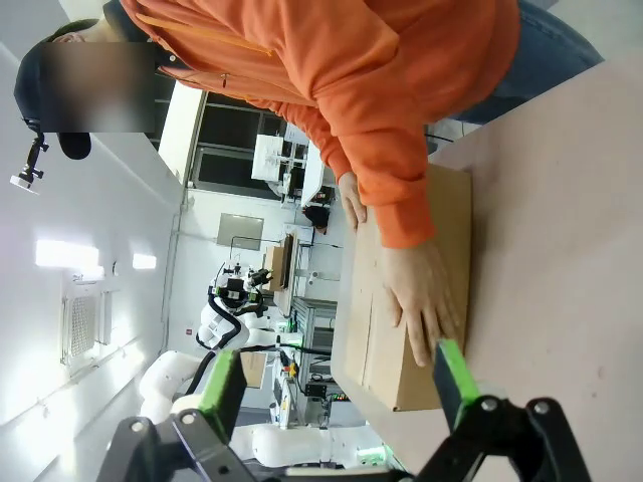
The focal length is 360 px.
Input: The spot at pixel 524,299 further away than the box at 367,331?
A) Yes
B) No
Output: B)
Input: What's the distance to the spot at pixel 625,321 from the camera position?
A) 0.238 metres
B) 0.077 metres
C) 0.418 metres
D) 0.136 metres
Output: A)
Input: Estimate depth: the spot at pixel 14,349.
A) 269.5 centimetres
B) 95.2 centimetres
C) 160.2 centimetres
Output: C)
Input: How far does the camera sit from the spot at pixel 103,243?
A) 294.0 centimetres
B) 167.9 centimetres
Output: A)
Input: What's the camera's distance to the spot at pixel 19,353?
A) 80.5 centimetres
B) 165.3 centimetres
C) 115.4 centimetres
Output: B)
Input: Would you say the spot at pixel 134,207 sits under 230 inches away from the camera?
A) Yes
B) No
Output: A)
